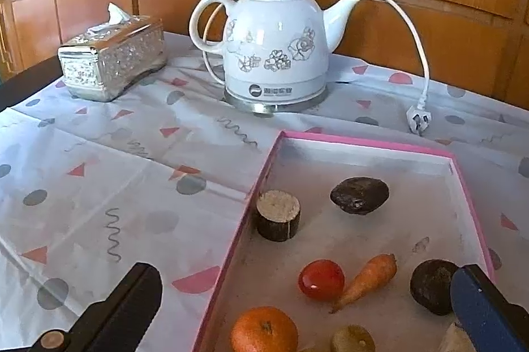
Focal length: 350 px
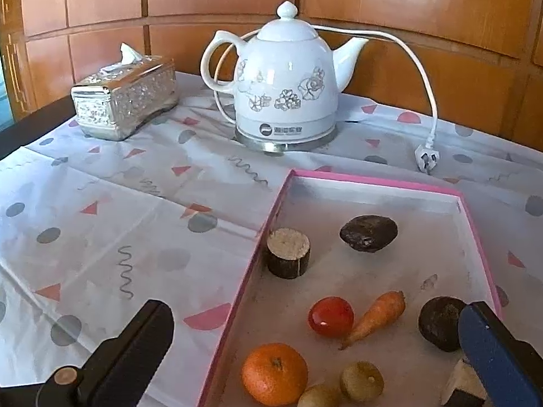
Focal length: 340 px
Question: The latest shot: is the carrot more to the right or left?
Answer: right

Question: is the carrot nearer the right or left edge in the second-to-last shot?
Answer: right

